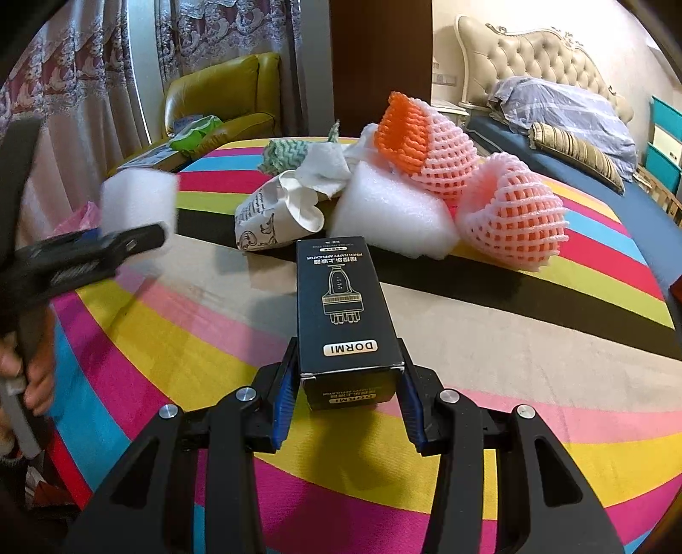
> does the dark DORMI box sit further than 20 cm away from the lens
no
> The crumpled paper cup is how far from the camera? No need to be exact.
17 cm
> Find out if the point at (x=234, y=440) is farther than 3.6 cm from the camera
yes
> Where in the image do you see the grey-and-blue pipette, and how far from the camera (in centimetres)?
no grey-and-blue pipette in this image
